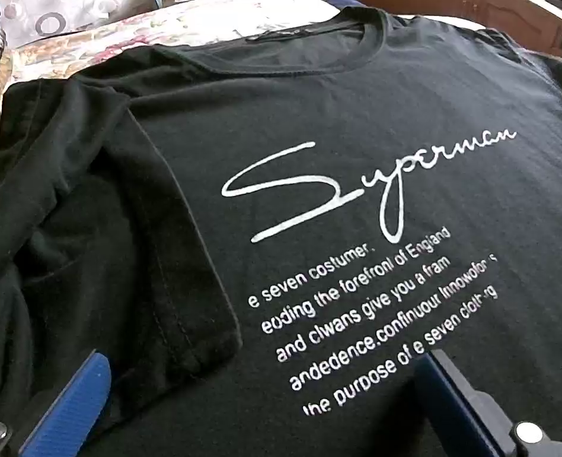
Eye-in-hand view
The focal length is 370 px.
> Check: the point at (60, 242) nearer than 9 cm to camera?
no
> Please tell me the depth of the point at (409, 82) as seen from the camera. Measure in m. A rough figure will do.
approximately 0.24 m
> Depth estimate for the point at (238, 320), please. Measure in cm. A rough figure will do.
approximately 12 cm
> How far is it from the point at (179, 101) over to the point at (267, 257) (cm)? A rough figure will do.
approximately 12 cm
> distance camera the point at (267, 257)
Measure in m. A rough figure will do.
approximately 0.14 m
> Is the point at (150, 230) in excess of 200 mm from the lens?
no
